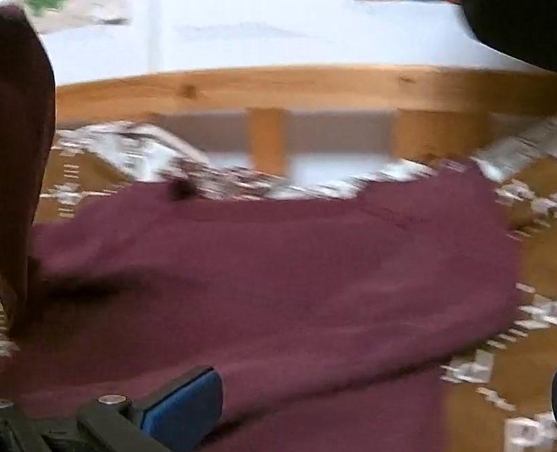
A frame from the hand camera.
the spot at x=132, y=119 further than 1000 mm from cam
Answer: No
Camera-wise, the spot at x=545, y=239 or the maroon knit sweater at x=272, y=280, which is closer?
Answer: The spot at x=545, y=239
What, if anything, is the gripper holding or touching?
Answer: It is not clear from this view that the gripper is holding anything.
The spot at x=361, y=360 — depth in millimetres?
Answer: 304 mm
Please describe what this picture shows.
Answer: The slightly blurred picture shows a maroon long-sleeved garment spread out on a brown cover with a white pattern, with a wooden rail behind it and parts of dark equipment at the edges of the view.
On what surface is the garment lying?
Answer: It is lying on what appears to be a bed with a brown, white-patterned cover.
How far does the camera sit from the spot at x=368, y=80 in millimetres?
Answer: 598 mm
